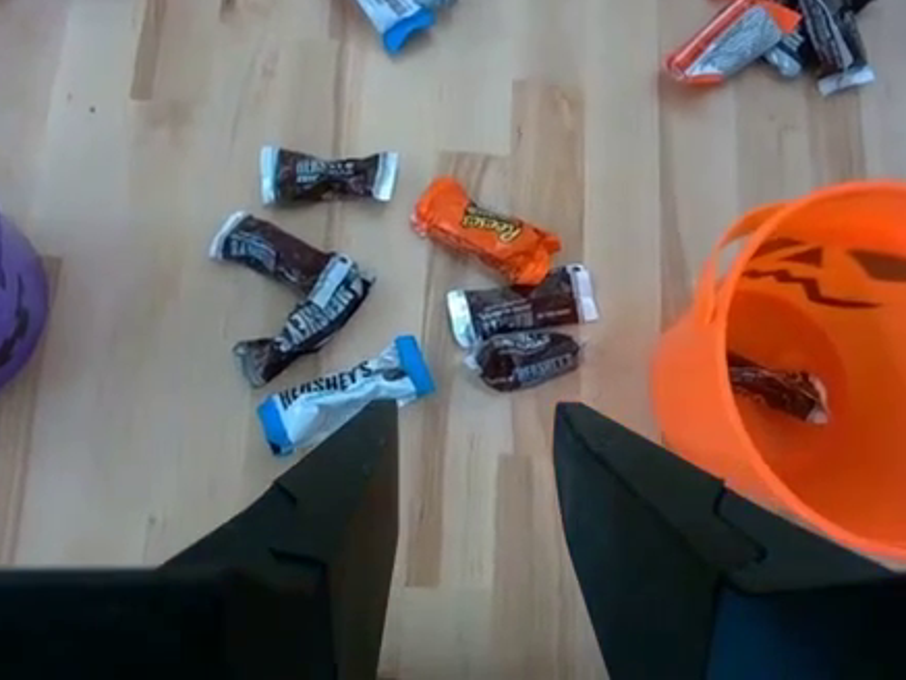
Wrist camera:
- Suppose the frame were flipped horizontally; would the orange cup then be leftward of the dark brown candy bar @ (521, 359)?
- yes
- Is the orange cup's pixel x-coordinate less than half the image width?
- no
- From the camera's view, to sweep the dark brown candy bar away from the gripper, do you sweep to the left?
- no
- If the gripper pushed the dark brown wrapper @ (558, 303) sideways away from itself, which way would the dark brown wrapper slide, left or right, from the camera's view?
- right
